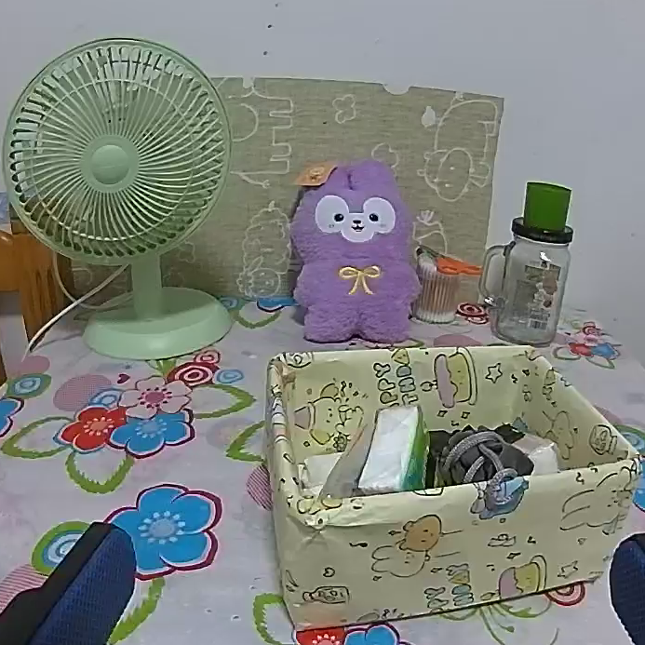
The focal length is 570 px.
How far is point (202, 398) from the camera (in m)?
0.514
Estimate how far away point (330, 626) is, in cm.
29.4
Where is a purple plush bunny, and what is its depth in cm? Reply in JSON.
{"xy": [356, 262], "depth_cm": 61.8}
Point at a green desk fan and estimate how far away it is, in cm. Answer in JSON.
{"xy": [123, 199], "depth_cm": 46.0}
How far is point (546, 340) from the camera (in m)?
0.667
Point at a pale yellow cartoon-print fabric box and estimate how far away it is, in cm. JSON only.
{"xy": [439, 552], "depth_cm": 27.6}
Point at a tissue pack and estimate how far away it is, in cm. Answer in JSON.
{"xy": [395, 450], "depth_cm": 27.8}
